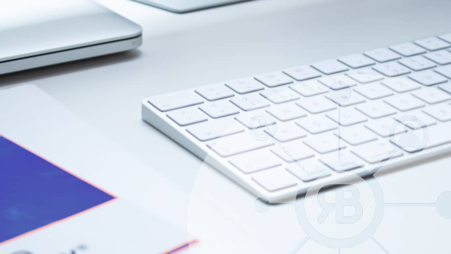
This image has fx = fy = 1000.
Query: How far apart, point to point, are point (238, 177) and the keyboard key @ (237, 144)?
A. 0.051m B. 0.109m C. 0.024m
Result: C
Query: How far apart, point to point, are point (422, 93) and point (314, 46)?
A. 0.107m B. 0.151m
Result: A
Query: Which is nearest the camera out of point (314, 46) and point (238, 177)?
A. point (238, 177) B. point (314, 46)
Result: A
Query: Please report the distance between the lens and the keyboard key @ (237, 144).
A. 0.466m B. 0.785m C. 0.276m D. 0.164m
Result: A
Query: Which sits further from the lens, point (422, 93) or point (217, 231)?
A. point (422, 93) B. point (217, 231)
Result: A
